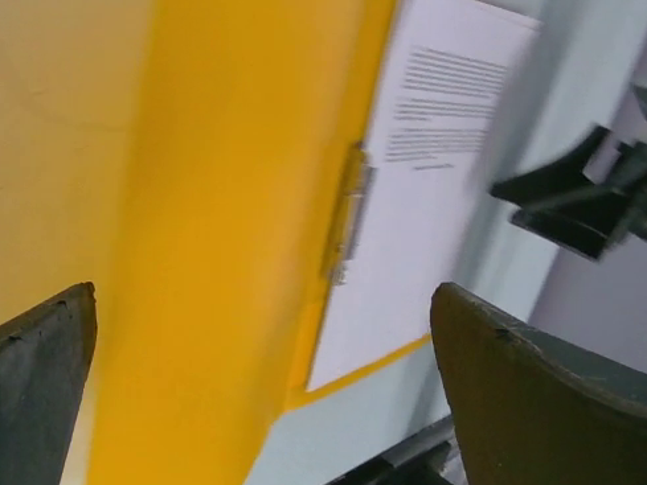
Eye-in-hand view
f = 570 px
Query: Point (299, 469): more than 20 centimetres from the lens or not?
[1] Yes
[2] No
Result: 1
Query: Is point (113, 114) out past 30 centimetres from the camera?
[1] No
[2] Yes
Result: 1
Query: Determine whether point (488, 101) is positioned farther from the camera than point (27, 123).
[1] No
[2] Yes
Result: 2
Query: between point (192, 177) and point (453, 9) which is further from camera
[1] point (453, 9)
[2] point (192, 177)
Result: 1
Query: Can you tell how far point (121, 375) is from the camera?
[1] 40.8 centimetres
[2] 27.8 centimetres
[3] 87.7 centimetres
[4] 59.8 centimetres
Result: 2
